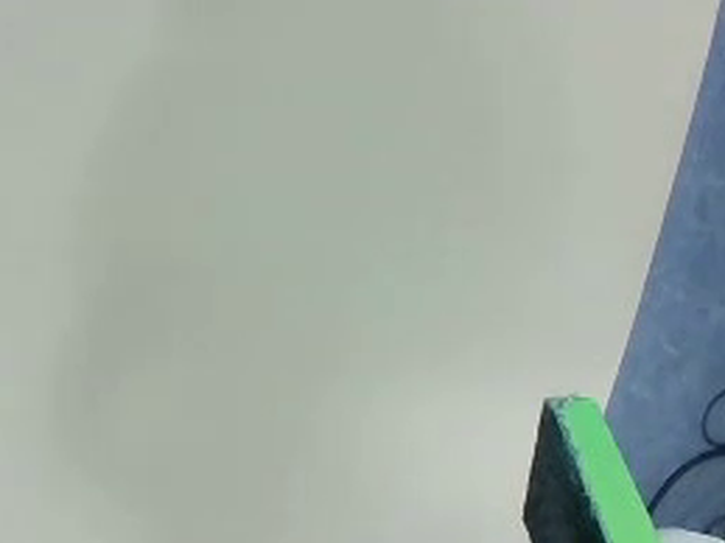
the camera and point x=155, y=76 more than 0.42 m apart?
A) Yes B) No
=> B
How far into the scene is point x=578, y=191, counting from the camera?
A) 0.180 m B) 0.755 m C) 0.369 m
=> C
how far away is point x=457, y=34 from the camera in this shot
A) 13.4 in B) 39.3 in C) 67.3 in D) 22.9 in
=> A
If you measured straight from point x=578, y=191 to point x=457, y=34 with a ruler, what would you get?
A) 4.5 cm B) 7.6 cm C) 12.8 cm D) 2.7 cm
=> B
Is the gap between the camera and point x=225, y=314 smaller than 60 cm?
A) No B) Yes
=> B
